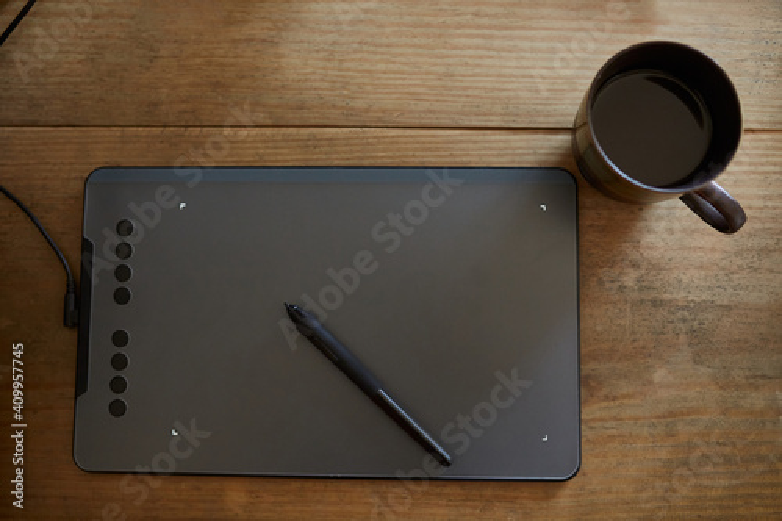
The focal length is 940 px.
sensor-to-black drawing tablet at pixel column 369, row 285 distance (mm) = 604
the dark ceramic mug depth estimate (mm) = 577
the black stylus pen depth (from camera) (mm) = 593
depth to the point at column 168, row 144 (mm) = 618
range to the cable connector (mm) = 609
distance between the black drawing tablet at pixel column 369, row 285 and the point at column 168, row 144 (mm) = 163
